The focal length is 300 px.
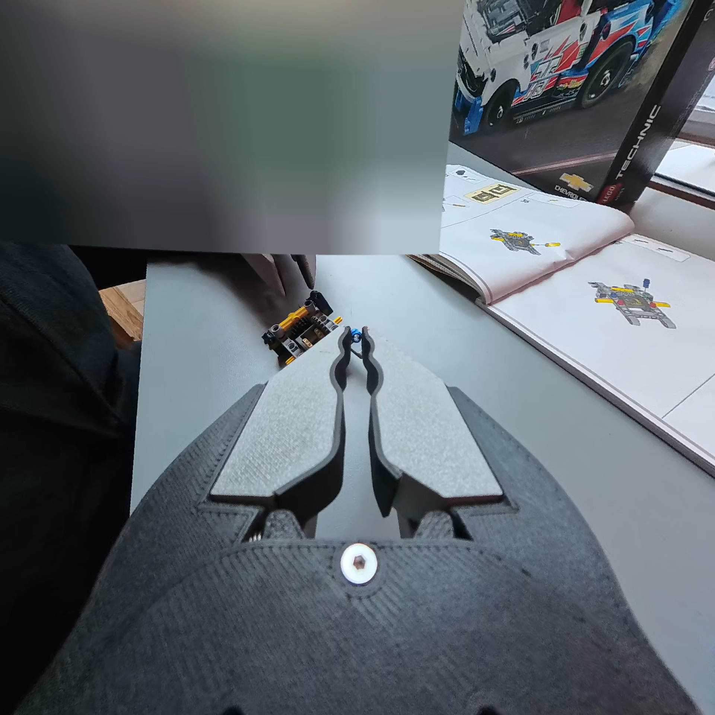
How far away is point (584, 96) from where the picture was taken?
0.304m

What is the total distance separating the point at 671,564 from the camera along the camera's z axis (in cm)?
13.5

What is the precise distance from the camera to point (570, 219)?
304 millimetres

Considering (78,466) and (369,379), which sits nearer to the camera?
(369,379)

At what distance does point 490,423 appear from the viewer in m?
0.083

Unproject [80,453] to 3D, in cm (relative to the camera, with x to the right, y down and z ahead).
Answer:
(-18.7, 6.5, 20.2)

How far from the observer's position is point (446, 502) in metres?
0.063

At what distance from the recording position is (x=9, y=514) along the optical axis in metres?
0.163

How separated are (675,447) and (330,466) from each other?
8.16 inches

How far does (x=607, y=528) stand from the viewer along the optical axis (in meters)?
0.146

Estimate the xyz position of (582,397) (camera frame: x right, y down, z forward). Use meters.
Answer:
(0.144, 0.025, 0.192)

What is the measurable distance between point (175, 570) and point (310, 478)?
28mm

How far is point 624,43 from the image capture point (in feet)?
0.859

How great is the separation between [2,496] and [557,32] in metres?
0.594

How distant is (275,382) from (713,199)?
1.677ft

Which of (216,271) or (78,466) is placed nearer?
(78,466)

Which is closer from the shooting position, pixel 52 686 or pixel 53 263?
pixel 52 686
